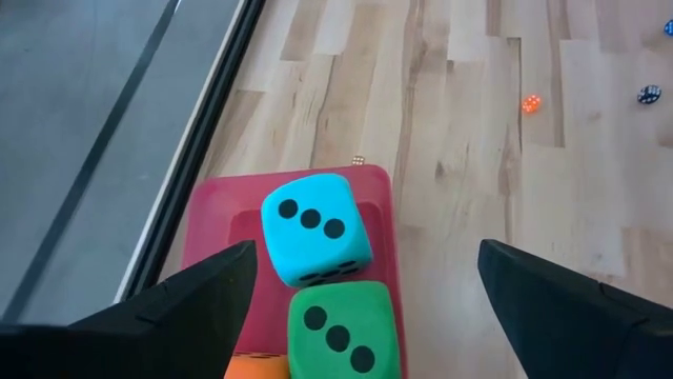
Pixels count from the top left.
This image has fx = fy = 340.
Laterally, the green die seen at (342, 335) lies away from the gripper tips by 0.8 cm to the left.
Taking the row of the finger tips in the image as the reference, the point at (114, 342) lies below it.
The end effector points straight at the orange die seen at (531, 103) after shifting 20.3 cm to the right and 2.0 cm up.
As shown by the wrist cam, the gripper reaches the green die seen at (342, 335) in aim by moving down.
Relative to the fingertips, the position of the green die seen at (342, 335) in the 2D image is lower.
